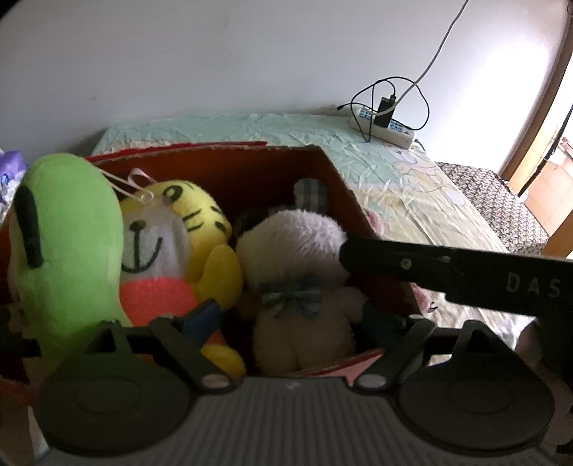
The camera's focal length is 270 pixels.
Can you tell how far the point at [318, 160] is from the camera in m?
about 0.240 m
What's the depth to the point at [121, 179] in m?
about 0.196 m
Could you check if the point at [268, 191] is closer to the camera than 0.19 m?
nope
